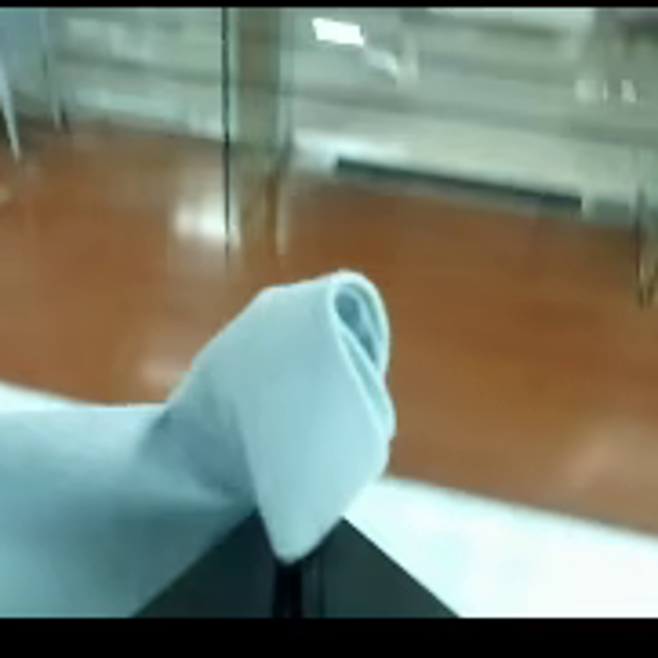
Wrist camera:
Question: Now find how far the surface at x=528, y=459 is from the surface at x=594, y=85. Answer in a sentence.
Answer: Taking depth into account, the surface at x=594, y=85 and the surface at x=528, y=459 are 1.33 m apart.

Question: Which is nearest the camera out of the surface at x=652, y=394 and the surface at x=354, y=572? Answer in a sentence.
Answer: Of the surface at x=652, y=394 and the surface at x=354, y=572, the camera is closer to the surface at x=354, y=572.

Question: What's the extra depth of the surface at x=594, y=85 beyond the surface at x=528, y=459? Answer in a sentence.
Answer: In this image, the surface at x=594, y=85 is behind the surface at x=528, y=459 by roughly 0.80 m.

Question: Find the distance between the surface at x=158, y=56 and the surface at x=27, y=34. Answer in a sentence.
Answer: From the surface at x=158, y=56 to the surface at x=27, y=34 it is 0.45 m.

